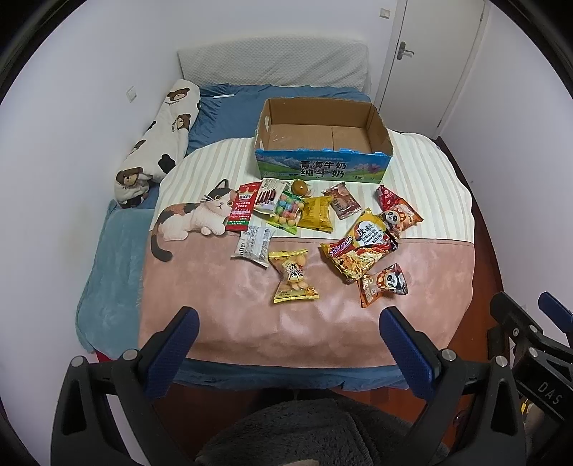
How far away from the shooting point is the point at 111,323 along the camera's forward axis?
1.869 ft

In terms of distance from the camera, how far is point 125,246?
2.304 ft

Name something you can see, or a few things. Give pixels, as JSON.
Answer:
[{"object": "blanket", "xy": [250, 308]}]

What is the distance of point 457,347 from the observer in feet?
2.723

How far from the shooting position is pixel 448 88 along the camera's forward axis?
33.96 inches
